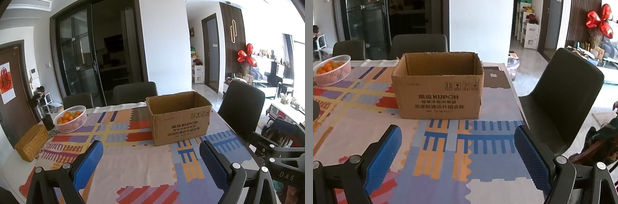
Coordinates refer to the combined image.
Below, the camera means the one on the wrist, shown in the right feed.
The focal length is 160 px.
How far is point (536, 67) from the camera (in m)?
2.62
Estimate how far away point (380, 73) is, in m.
0.72
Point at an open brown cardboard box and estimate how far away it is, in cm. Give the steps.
Location: (439, 86)
Edge pixels: (391, 84), (483, 84)
Size in the image = 483 − 391 = 92 px
True size ≈ 23.3 cm
Distance = focal length × true size ÷ size in the image = 160 × 23.3 ÷ 92 = 40.5 cm
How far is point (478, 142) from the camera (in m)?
0.39
